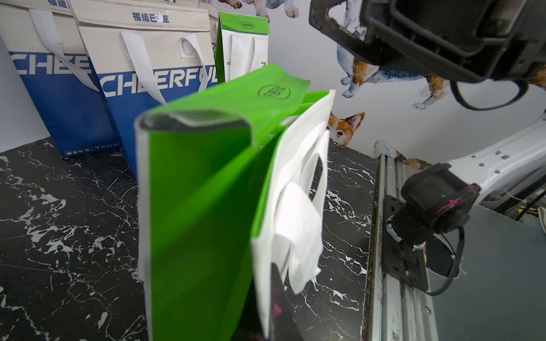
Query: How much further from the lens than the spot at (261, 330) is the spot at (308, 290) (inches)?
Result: 9.0 in
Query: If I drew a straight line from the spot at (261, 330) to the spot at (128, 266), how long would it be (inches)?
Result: 11.7 in
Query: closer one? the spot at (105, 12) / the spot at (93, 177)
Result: the spot at (105, 12)
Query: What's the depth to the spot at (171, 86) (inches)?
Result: 13.1 in
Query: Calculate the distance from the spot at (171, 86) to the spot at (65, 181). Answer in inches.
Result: 10.1 in
